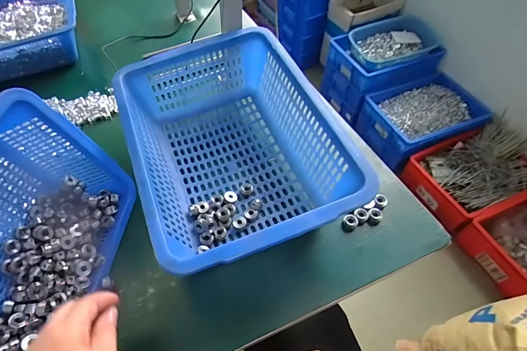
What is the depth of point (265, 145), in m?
0.415
